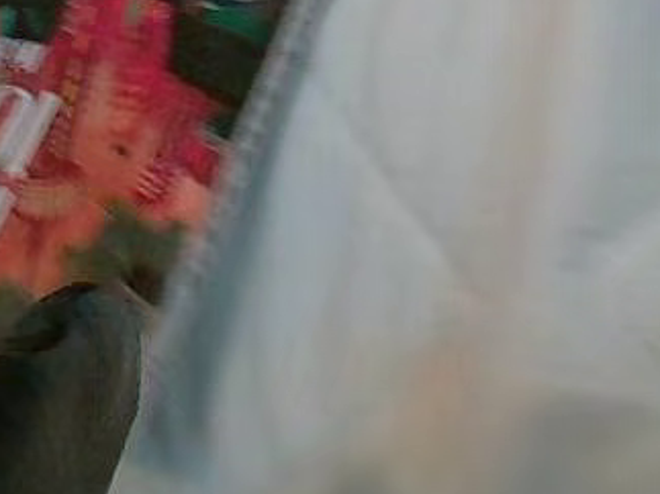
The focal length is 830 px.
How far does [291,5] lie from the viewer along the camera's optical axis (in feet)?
0.646

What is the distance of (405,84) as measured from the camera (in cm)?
18.1

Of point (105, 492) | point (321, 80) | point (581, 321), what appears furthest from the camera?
point (321, 80)

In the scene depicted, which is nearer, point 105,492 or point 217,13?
point 105,492

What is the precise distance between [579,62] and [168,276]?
0.098m

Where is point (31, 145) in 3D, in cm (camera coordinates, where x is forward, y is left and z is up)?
(20.1, 7.2, 2.4)

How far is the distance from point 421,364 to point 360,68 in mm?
68

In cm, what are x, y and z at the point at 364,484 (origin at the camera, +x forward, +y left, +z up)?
(16.3, -0.7, -4.7)

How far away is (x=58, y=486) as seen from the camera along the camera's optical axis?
0.245ft

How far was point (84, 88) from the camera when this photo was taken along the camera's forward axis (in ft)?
0.662

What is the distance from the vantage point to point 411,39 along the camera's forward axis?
184 millimetres

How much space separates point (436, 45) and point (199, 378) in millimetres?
88

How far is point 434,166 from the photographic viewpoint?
17.3 centimetres

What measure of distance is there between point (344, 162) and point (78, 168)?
63 millimetres

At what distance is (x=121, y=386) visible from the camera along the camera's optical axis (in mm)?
97

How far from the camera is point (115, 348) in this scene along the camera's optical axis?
0.095 metres

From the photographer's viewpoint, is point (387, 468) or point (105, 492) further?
point (387, 468)

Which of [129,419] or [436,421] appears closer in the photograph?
[129,419]

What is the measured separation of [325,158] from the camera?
18.0cm

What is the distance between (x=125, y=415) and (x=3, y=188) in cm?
11.6

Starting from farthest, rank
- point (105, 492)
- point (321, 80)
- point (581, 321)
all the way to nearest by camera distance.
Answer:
point (321, 80) > point (581, 321) > point (105, 492)

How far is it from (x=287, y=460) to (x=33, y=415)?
4.08 inches

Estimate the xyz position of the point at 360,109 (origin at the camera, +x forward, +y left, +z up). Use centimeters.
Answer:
(18.2, -0.7, 3.0)
